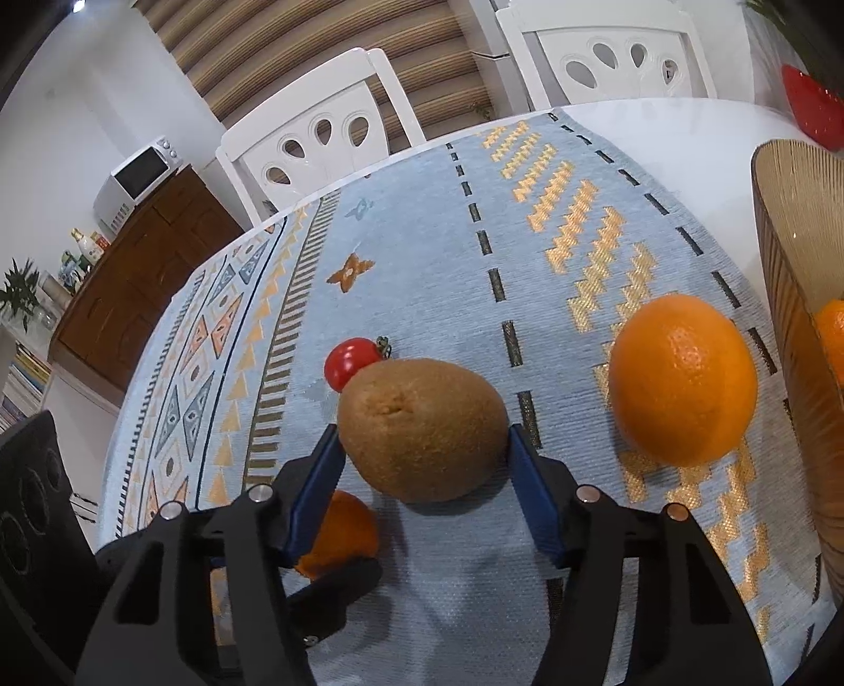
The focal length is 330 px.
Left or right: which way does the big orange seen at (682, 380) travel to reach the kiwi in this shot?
left
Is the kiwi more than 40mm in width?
yes
